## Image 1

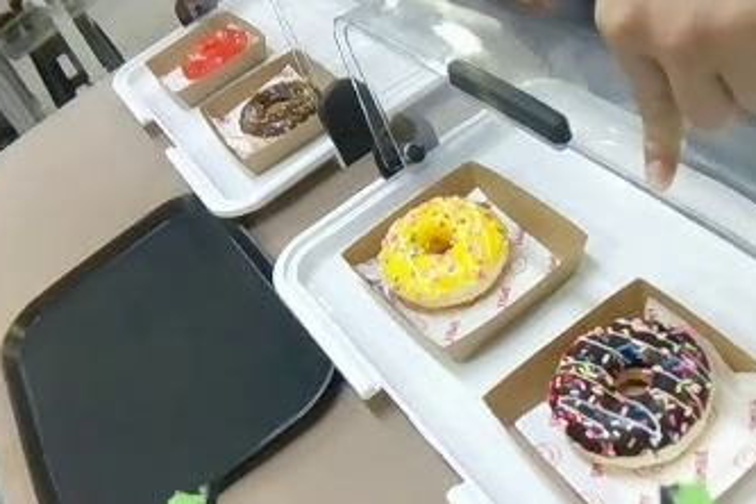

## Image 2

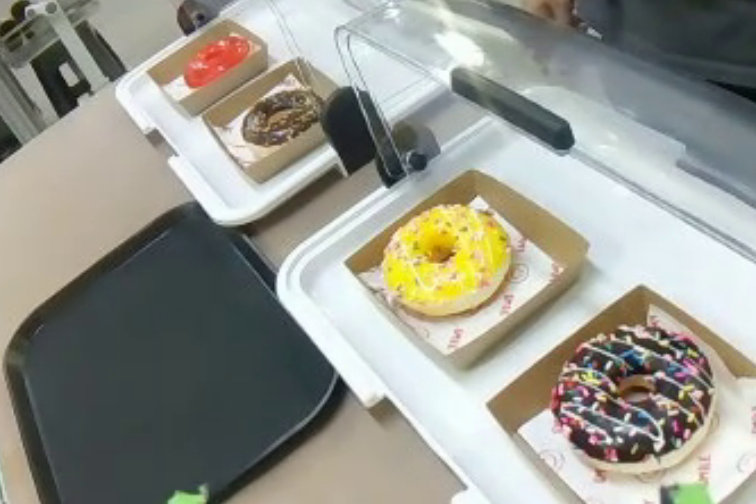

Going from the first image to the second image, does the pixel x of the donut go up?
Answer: yes
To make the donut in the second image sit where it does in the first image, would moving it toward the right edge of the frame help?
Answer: no
